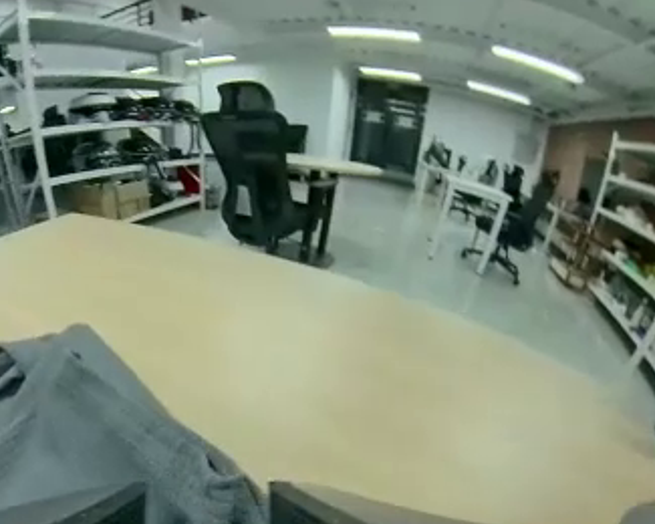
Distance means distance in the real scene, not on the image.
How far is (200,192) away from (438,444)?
11.947 ft

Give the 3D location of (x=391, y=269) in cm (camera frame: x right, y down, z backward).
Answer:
(55.0, 5.3, -278.0)

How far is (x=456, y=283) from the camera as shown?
9.409ft

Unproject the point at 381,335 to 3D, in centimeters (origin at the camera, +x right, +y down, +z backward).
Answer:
(5.1, 6.5, -28.4)

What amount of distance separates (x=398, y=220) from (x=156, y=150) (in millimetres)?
3169

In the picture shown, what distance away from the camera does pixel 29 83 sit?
4.175 ft

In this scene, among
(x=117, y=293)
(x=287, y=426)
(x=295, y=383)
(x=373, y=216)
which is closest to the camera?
(x=287, y=426)

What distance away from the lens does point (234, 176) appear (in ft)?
5.095

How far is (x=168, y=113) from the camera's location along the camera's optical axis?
2.631 meters

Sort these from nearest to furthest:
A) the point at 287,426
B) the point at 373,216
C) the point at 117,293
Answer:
1. the point at 287,426
2. the point at 117,293
3. the point at 373,216

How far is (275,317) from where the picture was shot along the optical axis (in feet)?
0.906

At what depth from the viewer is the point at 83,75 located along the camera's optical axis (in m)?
1.721

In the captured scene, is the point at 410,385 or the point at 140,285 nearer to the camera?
the point at 410,385

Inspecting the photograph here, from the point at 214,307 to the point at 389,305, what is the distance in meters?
0.185

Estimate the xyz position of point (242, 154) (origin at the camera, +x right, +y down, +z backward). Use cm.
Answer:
(-37.2, -52.7, -144.3)

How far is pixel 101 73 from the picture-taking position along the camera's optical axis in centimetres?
186.4

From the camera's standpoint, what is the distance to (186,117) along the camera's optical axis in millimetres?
2850

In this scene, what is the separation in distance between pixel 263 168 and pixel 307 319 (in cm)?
130.7

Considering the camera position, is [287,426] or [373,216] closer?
[287,426]

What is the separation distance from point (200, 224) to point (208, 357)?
9.704ft

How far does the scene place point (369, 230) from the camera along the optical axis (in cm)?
370.0

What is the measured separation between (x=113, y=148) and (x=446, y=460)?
2.894 meters
